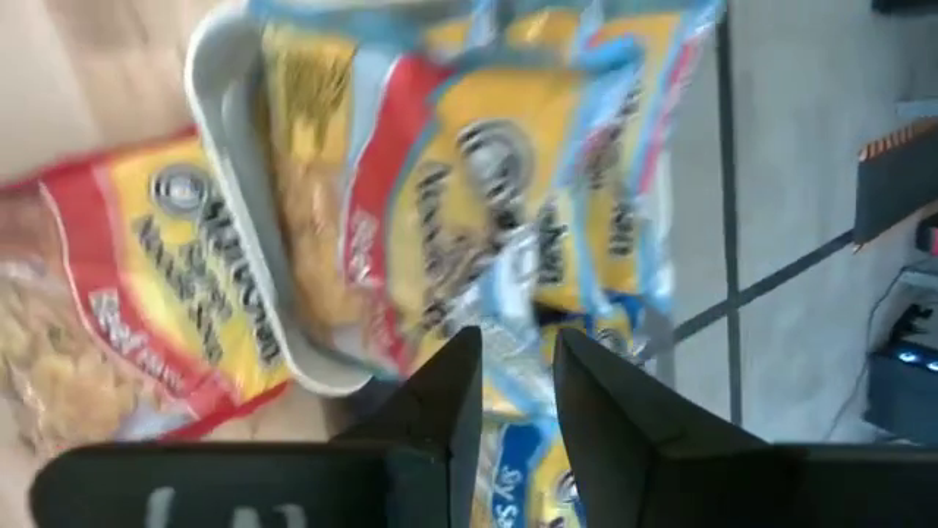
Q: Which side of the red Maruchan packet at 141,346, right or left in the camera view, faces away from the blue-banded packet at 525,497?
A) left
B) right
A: A
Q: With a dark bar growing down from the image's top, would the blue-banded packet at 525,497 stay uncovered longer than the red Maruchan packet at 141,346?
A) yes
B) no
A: A
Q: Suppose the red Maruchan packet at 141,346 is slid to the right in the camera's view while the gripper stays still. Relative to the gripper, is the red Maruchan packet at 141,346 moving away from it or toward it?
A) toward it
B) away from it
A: A
